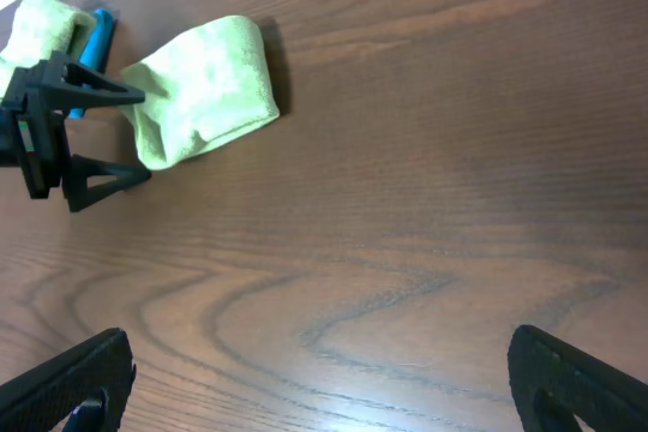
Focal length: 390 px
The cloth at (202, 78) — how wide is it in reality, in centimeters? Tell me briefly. I'd estimate 10.5 cm.
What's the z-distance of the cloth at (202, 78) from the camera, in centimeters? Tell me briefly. Depth: 34.4 cm.
